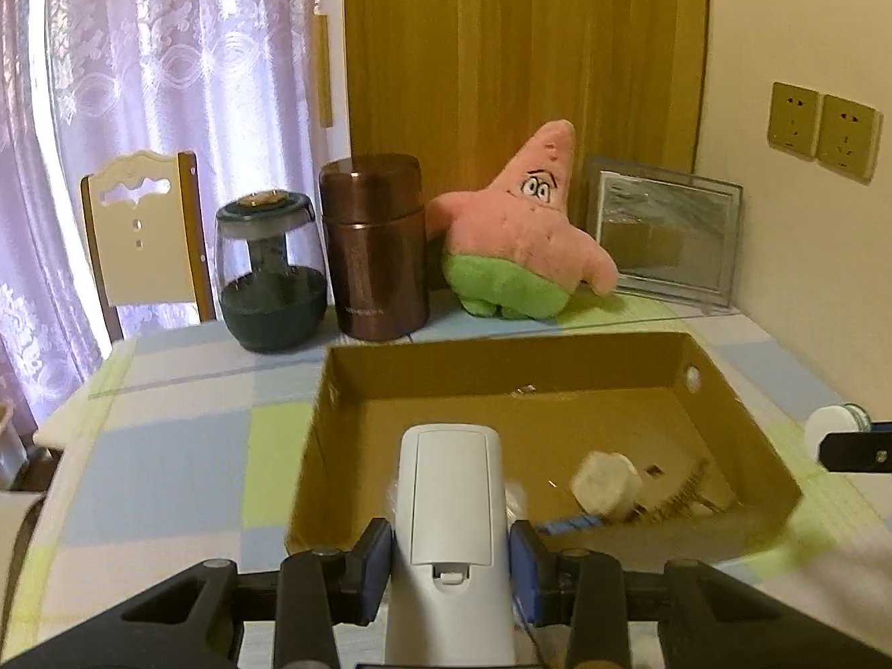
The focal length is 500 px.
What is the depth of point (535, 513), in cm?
35.4
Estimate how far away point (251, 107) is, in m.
1.088
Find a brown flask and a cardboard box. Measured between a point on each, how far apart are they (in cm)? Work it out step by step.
Brown flask: at (371, 197), depth ~ 45.7 cm
Cardboard box: at (650, 399), depth ~ 45.6 cm
Gap in the image plane ~ 33.6 cm
Depth gap = 45.7 - 45.6 = 0.1 cm
Distance = sqrt(gap in the image plane**2 + depth gap**2) = sqrt(33.6**2 + 0.1**2) = 33.6 cm
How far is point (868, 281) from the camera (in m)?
0.395
